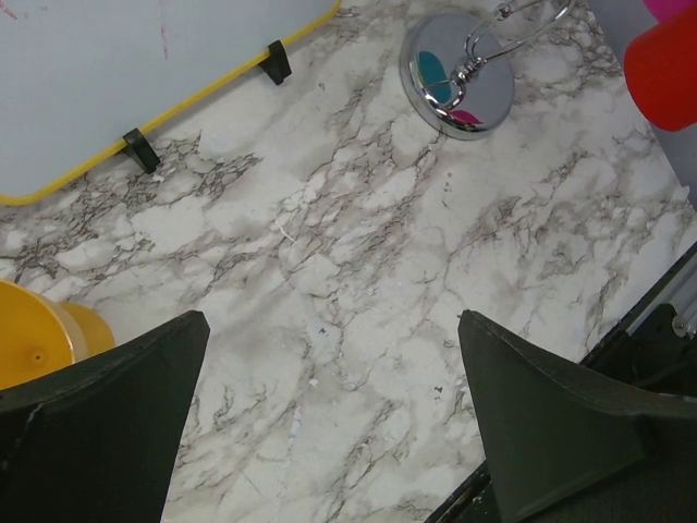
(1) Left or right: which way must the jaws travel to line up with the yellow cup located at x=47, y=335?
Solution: My answer: left.
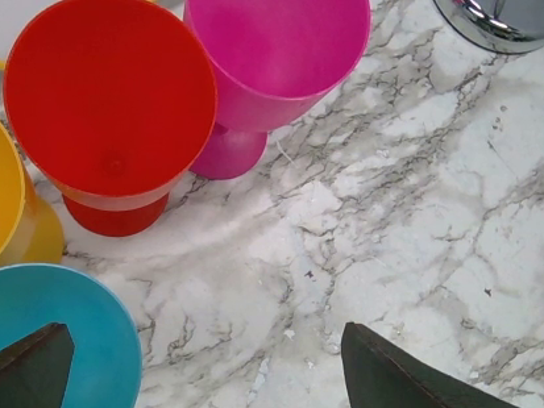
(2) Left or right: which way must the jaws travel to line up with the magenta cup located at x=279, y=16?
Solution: My answer: right.
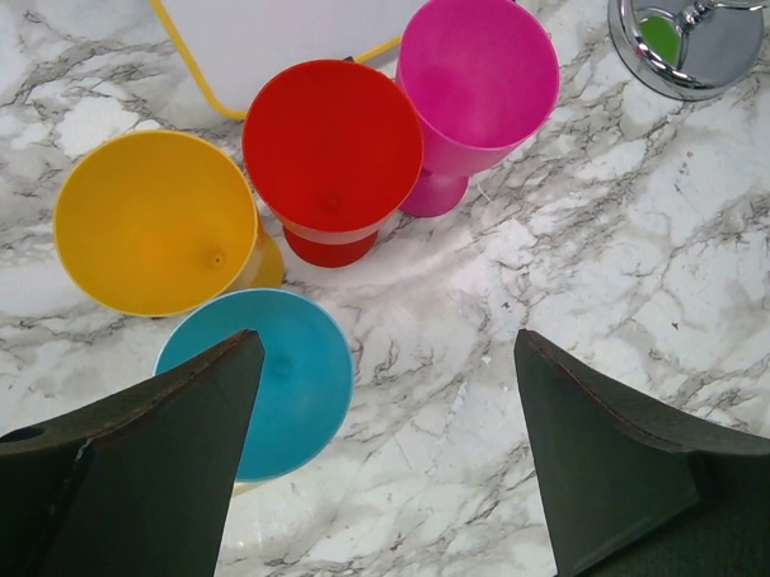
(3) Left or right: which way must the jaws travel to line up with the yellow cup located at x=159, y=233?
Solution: My answer: left.
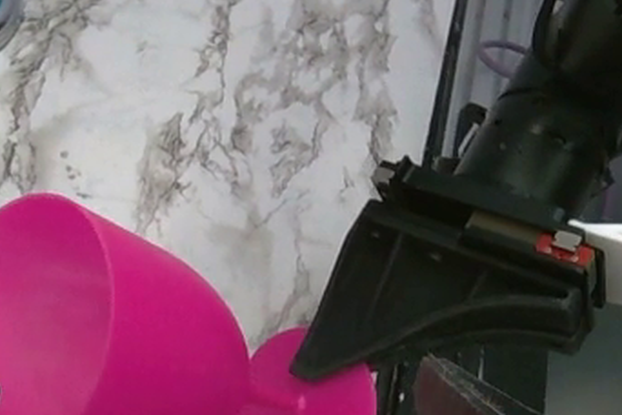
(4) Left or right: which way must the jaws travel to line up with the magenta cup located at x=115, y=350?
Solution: My answer: left.
